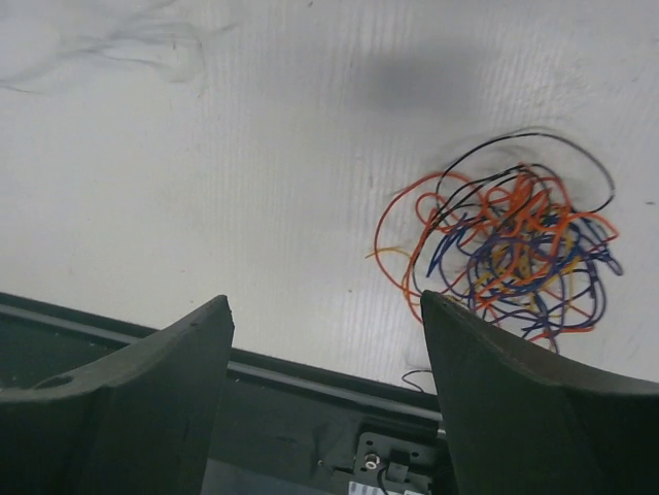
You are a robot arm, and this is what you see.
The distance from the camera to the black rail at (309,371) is 0.344 meters.
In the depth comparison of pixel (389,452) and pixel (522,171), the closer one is pixel (522,171).
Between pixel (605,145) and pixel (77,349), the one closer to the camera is pixel (605,145).
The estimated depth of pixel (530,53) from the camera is 0.199 meters.
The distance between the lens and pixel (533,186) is 0.226 meters.
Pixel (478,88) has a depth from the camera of 0.211 meters.
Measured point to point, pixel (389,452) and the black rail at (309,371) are 0.109 meters apart.
